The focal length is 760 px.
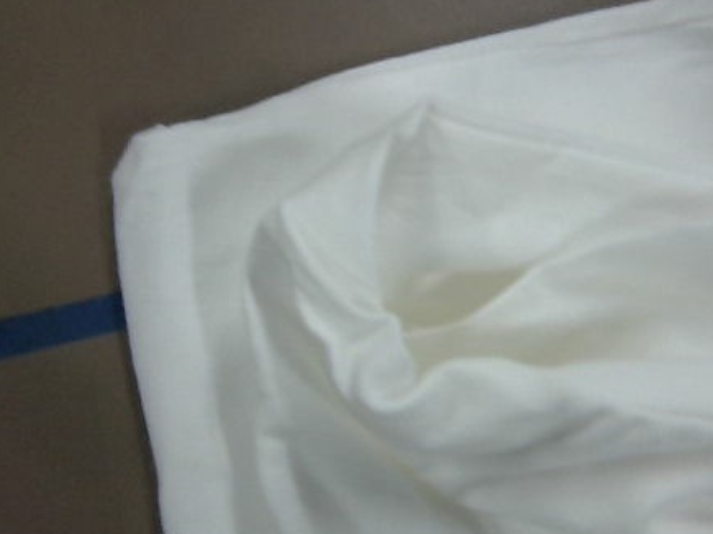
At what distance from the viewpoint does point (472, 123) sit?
19.3 centimetres

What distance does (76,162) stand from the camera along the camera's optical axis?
0.658ft

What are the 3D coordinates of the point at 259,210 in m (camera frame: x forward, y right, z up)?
(0.193, -0.024, 0.014)

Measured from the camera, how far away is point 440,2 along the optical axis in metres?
0.21

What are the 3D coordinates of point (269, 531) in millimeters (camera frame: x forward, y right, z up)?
(182, -20, -62)

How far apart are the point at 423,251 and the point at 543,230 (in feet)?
0.10

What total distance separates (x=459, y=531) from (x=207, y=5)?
15.2 centimetres

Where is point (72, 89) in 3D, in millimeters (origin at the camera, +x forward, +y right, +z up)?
(202, -73, 46)

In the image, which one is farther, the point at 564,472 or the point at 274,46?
the point at 274,46

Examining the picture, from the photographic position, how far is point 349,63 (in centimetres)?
20.9

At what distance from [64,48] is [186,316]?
0.08m

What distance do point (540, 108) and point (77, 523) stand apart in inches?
6.12

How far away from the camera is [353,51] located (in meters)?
0.21

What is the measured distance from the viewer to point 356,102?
20.0 centimetres

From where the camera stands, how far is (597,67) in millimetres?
206

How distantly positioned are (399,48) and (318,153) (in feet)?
0.14

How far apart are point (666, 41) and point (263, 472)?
0.16m

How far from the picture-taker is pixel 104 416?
0.626ft

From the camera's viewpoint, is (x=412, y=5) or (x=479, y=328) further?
(x=412, y=5)

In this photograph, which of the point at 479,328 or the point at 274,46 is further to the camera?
the point at 274,46

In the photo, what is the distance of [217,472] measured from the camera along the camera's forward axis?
0.18m
